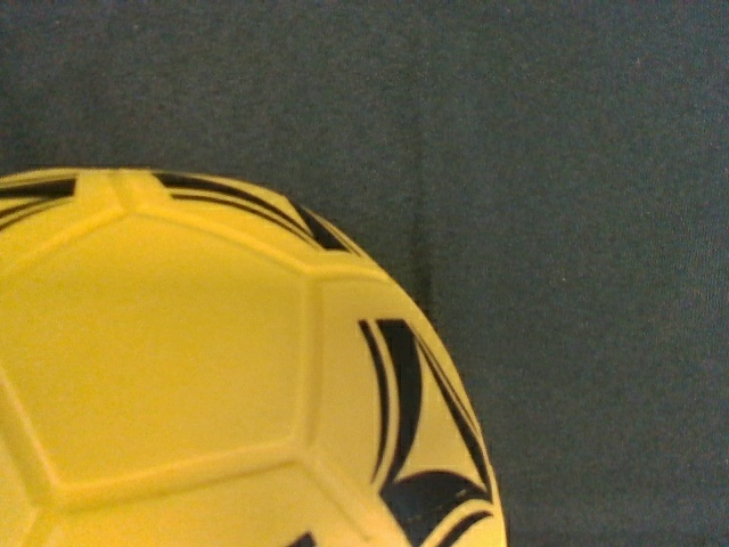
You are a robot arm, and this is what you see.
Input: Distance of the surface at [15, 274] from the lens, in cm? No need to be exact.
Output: 11
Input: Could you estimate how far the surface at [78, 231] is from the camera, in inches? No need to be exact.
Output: 5
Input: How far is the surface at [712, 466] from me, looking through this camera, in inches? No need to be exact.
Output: 9
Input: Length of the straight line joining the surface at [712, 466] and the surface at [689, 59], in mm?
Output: 132
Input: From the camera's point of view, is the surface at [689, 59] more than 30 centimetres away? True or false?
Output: false
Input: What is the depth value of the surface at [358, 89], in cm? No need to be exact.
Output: 23
